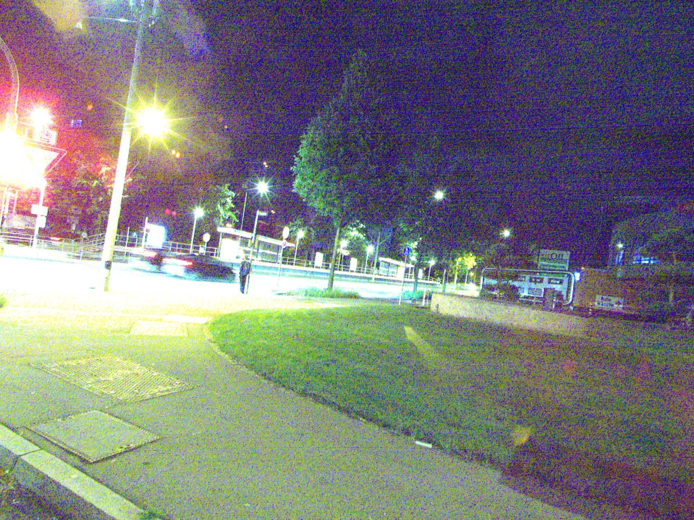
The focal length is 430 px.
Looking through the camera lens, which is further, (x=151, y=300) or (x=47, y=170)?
(x=151, y=300)

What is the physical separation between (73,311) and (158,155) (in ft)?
222

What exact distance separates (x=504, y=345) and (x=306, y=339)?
2994 millimetres

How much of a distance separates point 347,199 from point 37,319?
1734cm

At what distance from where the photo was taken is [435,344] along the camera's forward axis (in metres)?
6.38

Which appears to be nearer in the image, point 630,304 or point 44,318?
point 44,318

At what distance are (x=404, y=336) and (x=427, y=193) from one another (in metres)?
32.3

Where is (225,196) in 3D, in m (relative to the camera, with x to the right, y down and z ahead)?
(-15.89, -7.93, 55.27)

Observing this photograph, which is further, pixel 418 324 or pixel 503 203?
pixel 503 203

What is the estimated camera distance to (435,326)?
7.17 meters

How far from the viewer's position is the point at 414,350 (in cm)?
620

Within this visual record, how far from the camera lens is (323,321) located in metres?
8.20

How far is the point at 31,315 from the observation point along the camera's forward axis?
7701mm

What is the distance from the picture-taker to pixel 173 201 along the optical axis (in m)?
61.6

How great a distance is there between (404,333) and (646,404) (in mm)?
3148

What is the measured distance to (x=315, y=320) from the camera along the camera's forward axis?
8373mm

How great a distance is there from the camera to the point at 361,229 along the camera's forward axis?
27361 millimetres

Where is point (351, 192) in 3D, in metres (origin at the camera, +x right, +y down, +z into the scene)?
(0.26, -3.79, 25.19)

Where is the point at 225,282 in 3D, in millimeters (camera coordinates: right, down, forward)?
(-7340, 1332, 25431)

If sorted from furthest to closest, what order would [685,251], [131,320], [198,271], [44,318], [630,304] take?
1. [630,304]
2. [198,271]
3. [685,251]
4. [131,320]
5. [44,318]

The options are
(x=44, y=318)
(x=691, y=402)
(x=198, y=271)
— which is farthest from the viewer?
(x=198, y=271)

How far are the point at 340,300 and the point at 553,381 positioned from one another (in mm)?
16019

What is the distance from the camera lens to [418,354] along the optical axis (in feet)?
19.7
